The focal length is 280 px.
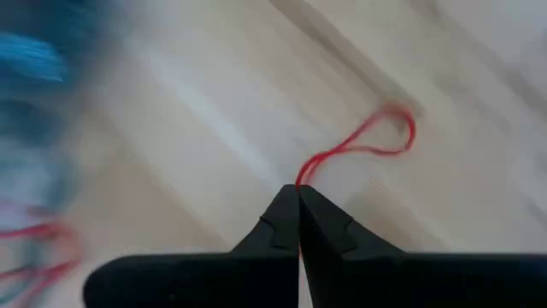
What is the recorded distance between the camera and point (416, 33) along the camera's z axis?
14.6 cm

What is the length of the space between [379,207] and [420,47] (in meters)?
0.087

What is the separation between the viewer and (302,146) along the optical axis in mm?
144

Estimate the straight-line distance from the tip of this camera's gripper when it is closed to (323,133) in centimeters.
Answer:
4.8

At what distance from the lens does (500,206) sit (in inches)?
5.30

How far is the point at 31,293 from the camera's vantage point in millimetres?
143

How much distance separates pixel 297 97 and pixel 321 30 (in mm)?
40

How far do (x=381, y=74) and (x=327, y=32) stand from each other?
0.037 m

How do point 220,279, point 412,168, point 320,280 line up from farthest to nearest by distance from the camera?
point 412,168 → point 320,280 → point 220,279

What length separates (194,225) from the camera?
14.3 centimetres

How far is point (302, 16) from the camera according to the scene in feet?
0.496

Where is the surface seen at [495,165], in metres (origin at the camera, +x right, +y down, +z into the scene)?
(0.110, 0.006, 0.137)

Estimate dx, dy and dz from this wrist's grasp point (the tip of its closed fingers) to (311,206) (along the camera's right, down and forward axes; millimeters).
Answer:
(1, -2, -26)

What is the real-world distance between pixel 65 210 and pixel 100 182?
0.024m

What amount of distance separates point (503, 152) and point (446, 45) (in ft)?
0.201

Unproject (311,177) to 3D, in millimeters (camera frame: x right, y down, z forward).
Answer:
(20, 13, 142)

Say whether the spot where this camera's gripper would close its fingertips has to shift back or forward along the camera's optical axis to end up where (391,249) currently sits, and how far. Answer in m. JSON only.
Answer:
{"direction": "back", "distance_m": 0.047}

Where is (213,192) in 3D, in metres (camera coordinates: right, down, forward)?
(-0.031, 0.020, 0.144)

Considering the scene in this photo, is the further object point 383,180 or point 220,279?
point 383,180

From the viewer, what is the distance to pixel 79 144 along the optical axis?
15.1 centimetres

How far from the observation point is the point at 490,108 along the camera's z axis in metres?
0.140

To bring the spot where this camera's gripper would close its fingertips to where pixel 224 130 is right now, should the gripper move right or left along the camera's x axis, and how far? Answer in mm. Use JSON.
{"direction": "left", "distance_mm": 36}

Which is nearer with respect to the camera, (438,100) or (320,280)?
(320,280)

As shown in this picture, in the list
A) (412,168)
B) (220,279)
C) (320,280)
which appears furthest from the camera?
(412,168)

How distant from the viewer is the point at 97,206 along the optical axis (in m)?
0.146

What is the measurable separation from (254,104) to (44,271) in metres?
0.140

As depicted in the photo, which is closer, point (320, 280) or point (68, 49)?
point (320, 280)
